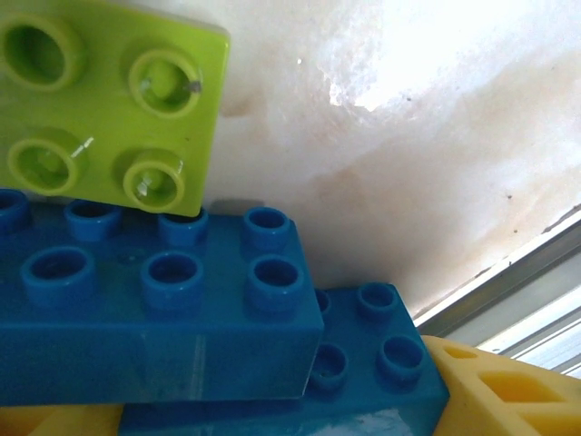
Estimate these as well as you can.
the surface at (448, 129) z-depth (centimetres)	7.4
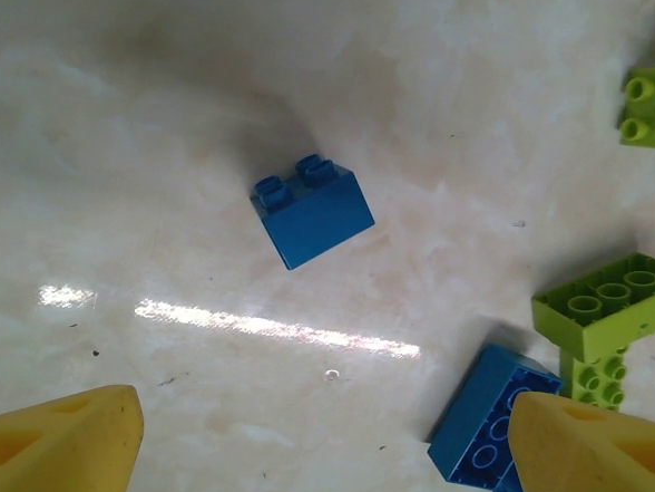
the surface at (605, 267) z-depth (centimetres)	21.4
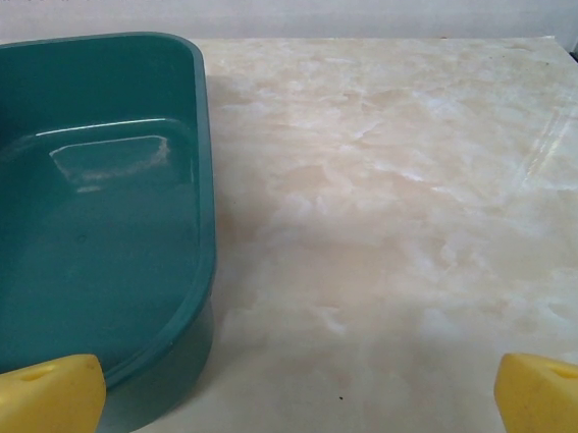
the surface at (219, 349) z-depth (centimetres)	18.4
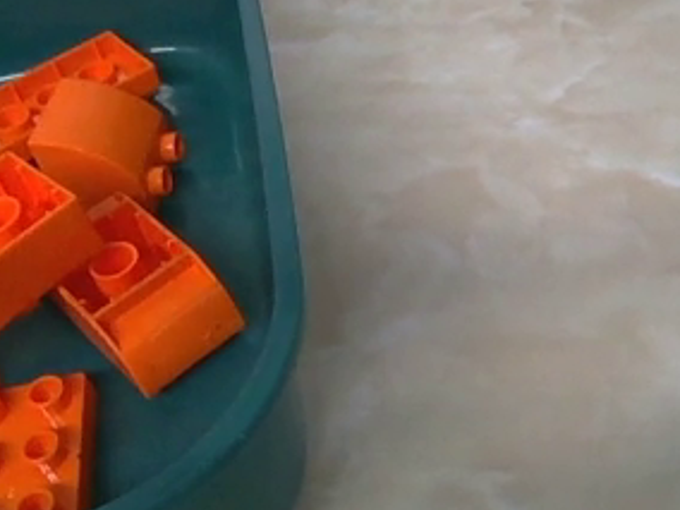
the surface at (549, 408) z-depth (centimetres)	23.5
